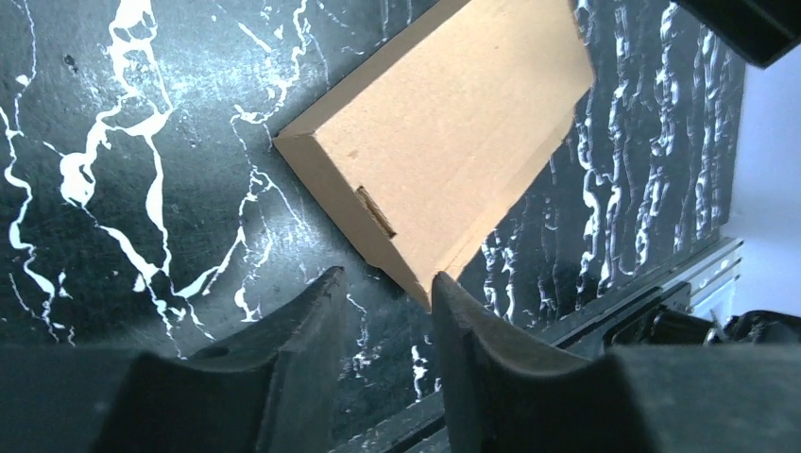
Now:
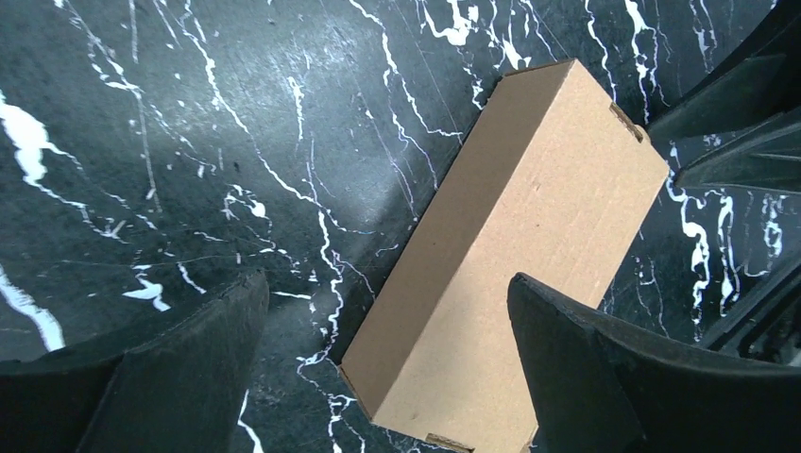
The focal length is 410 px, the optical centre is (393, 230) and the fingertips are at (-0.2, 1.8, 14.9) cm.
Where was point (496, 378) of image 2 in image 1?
[432, 171]
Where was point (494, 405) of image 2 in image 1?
[424, 199]
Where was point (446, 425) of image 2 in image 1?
[378, 187]
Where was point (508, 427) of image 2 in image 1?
[430, 232]
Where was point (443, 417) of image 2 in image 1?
[378, 176]
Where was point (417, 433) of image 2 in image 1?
[351, 177]
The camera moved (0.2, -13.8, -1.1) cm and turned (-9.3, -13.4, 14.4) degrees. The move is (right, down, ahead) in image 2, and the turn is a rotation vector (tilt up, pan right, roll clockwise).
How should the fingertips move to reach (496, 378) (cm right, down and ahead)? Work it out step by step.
In image 1: (432, 171)
Lens distortion: small
Corrected for the turn = (432, 171) rotated by (9.3, 13.4, -14.4) degrees = (509, 75)
Disparity in y = 75 - 378 = -303 px
Pixels from centre = 75 - 230 = -155 px
Depth = (focal length · move down - pixels from centre · move ahead) / disparity = (410 · (-13.8) - (-155) · (-1.1)) / (-303) = (-5658 - 170.5) / (-303) = -5828.5 / (-303) = 19.2 cm
Right of the camera = (x - centre x) · depth / focal length = (496 - 393) · 19.2 / 410 = 4.8 cm
Down from the camera = (y - centre y) · depth / focal length = (378 - 230) · 19.2 / 410 = 6.9 cm
From the fingertips = (right, down, depth) - fingertips = (4.8, 6.9, 19.2) - (-0.2, 1.8, 14.9) = (5.0, 5.1, 4.3) cm
Would closing now pinch that exact spot? no
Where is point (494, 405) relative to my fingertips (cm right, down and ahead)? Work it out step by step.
In image 1: (424, 199)
Lens distortion: small
Corrected for the turn = (424, 199) rotated by (9.3, 13.4, -14.4) degrees = (507, 108)
Disparity in y = 108 - 405 = -297 px
Pixels from centre = 108 - 230 = -122 px
Depth = (focal length · move down - pixels from centre · move ahead) / disparity = (410 · (-13.8) - (-122) · (-1.1)) / (-297) = (-5658 - 134.2) / (-297) = -5792.2 / (-297) = 19.5 cm
Right of the camera = (x - centre x) · depth / focal length = (494 - 393) · 19.5 / 410 = 4.8 cm
Down from the camera = (y - centre y) · depth / focal length = (405 - 230) · 19.5 / 410 = 8.3 cm
From the fingertips = (right, down, depth) - fingertips = (4.8, 8.3, 19.5) - (-0.2, 1.8, 14.9) = (5.0, 6.5, 4.6) cm
Would closing now pinch that exact spot? no
